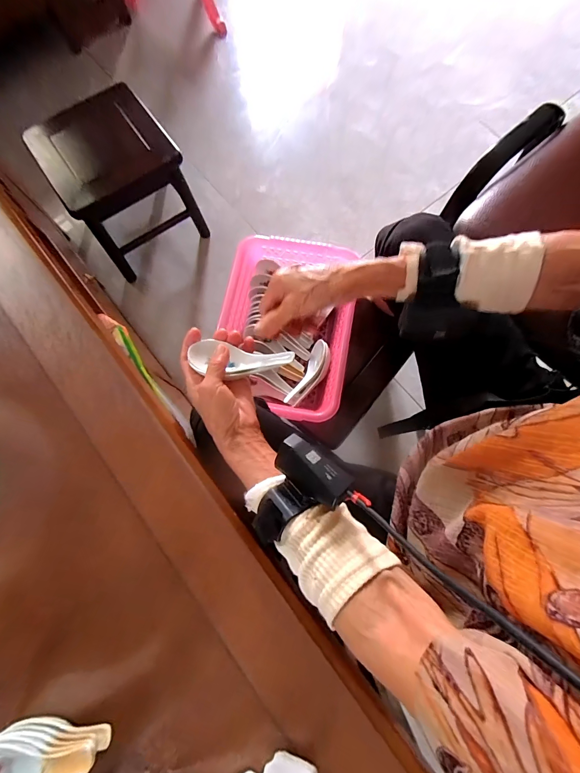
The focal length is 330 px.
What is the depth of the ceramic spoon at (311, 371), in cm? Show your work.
Edge pixels: (326, 343), (292, 406)
Real size across the line of sight: about 12.6 cm
Size in the image = sqrt((326 - 292)^2 + (406 - 343)^2) = 72 px
Depth = focal length * real size / size in the image = 330 * 12.6 / 72 = 57.8 cm
